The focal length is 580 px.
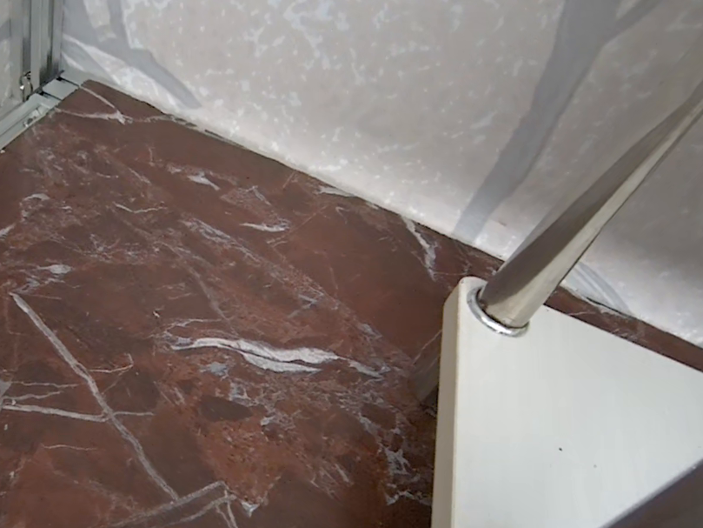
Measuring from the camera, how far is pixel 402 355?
37.9 centimetres

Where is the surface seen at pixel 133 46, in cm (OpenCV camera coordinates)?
(-18.5, -17.2, 48.8)

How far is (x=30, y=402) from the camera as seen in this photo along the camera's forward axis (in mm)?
247

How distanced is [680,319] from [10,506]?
516mm

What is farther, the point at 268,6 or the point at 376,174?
the point at 376,174

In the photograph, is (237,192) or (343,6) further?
(343,6)

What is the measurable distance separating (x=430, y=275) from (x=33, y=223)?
274 millimetres

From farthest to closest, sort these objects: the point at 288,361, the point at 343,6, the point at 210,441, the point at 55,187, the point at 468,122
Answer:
the point at 468,122, the point at 343,6, the point at 55,187, the point at 288,361, the point at 210,441

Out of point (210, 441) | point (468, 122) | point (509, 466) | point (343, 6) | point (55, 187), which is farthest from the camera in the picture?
point (468, 122)

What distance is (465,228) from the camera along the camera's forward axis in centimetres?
53.5

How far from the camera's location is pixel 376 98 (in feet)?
1.610

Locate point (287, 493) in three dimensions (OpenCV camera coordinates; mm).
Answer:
(-31, 103, 275)

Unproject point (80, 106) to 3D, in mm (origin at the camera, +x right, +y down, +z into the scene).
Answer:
(-209, -116, 431)

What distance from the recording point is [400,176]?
0.519 meters

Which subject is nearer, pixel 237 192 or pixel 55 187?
pixel 55 187

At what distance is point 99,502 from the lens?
229 mm

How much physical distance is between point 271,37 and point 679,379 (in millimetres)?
337

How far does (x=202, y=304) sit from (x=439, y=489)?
0.166 m

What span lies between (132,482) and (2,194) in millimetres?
204

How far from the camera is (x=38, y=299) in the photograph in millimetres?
290

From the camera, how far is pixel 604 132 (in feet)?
1.599

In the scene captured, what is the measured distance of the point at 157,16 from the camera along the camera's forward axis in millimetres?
475

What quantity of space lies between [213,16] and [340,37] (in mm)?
99
